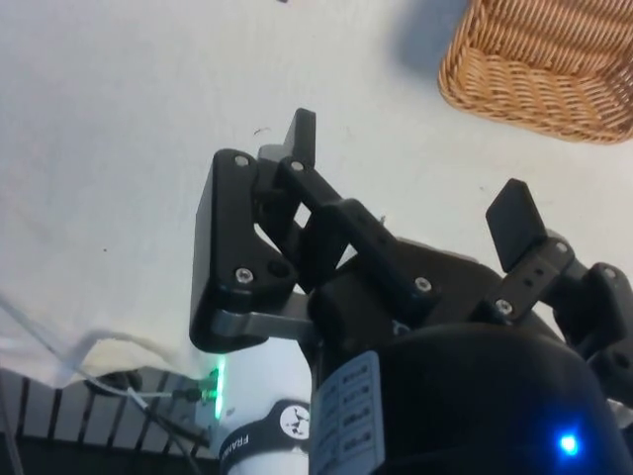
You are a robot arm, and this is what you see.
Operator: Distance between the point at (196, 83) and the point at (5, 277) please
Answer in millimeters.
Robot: 307 mm
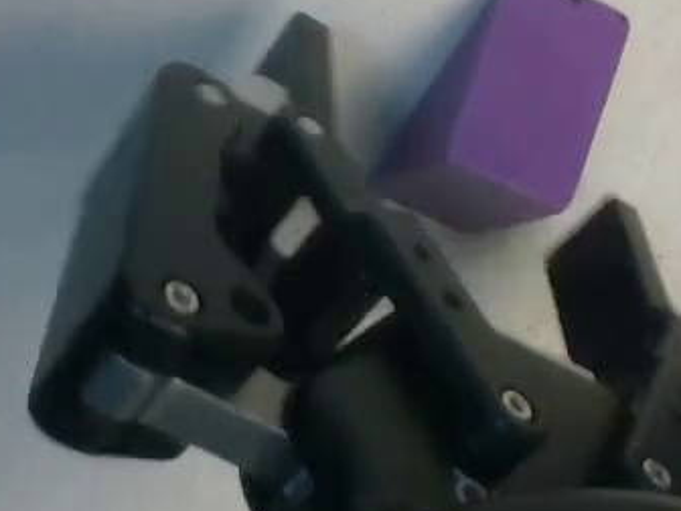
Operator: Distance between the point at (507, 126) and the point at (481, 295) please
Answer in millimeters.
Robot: 63 mm
